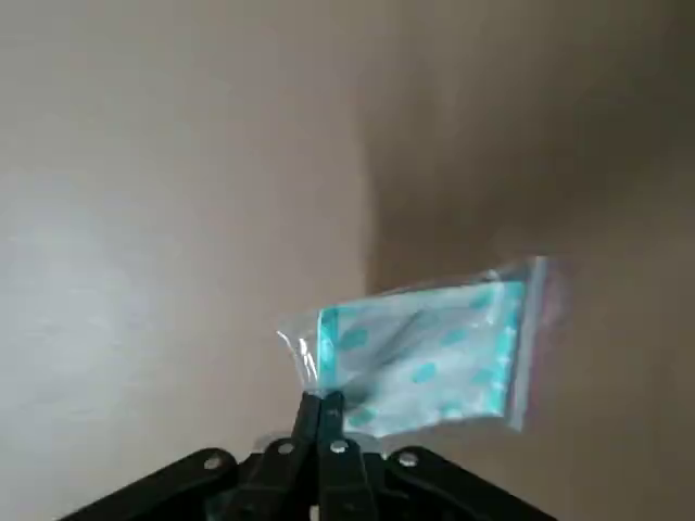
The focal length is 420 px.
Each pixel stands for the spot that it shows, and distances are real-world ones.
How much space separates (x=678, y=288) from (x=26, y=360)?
0.972 feet

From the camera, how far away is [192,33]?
5.71 inches

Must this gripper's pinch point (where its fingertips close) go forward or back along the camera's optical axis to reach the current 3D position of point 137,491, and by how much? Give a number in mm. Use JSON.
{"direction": "back", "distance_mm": 63}

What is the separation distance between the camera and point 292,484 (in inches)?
3.73

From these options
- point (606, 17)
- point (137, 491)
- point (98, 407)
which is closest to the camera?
point (137, 491)

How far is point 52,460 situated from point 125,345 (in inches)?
3.34

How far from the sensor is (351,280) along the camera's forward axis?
0.591 ft

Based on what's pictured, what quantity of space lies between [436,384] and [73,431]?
0.180 m

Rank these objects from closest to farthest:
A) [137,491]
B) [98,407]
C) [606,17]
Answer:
[137,491], [606,17], [98,407]

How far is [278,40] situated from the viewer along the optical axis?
14.6 cm

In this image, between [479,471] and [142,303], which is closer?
[142,303]

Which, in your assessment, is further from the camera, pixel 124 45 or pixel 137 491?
pixel 124 45

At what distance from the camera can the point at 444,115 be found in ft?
0.514

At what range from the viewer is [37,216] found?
0.551ft

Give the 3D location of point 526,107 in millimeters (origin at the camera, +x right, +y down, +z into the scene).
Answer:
(66, -58, 156)

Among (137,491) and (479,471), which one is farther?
(479,471)

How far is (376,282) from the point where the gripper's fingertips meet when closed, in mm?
56

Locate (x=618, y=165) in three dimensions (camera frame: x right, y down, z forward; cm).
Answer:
(10.6, -3.8, 16.4)

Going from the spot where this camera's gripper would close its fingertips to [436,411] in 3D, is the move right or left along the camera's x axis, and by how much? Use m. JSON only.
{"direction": "right", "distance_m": 0.045}

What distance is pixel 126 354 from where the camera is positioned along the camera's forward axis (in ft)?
0.629

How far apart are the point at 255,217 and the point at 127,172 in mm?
52

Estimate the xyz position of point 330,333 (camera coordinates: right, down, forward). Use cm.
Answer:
(-0.6, 2.5, 14.8)

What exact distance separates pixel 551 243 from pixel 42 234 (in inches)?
8.27

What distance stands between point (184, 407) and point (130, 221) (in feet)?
0.308

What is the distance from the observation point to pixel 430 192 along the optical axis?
16.7cm

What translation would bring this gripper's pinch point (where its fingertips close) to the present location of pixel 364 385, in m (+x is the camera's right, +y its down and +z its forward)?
(0.014, -0.008, 0.003)

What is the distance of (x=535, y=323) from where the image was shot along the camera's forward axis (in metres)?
0.189
